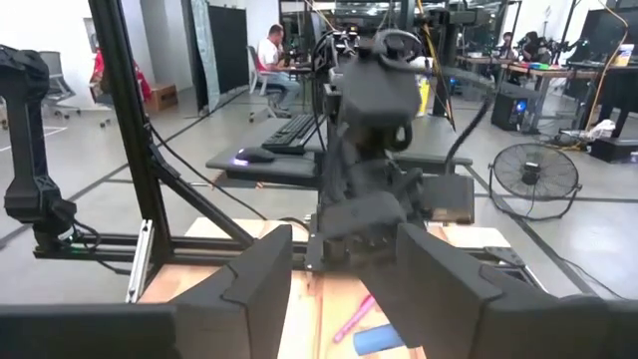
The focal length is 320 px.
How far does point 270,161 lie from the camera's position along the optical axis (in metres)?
1.05

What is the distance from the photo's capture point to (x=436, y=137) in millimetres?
1051

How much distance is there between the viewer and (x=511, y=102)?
4.82 meters

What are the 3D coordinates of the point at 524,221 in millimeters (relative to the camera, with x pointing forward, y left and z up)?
(2572, -1683, -321)

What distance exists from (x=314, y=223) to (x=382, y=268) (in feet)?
1.72

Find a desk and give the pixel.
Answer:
[296, 69]

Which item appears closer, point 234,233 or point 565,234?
point 234,233

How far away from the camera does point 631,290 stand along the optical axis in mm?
1892

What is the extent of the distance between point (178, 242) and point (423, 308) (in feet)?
2.37

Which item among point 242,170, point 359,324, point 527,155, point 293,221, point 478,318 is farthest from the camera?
point 527,155

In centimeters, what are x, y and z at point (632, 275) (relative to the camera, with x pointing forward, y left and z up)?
(200.5, -198.5, -58.6)

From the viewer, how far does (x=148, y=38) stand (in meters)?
5.32

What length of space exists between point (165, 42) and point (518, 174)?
545.2 centimetres

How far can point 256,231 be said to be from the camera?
0.78 m

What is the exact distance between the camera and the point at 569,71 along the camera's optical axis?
4272mm

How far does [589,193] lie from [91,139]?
18.373 ft

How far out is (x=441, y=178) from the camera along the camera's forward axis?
11.42 inches

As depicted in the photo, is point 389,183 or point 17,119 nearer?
point 389,183
